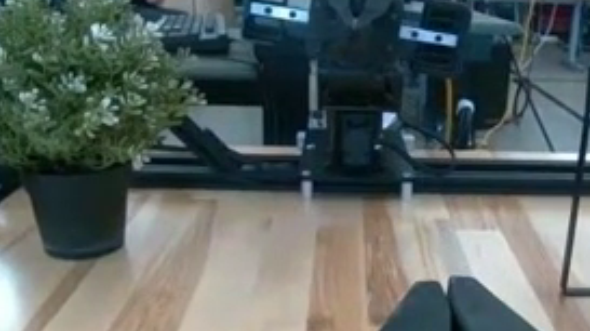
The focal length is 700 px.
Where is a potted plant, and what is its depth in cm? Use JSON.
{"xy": [68, 91], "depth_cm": 50.2}
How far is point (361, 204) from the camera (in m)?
0.728
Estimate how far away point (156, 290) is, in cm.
53.6
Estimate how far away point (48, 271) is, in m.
0.558
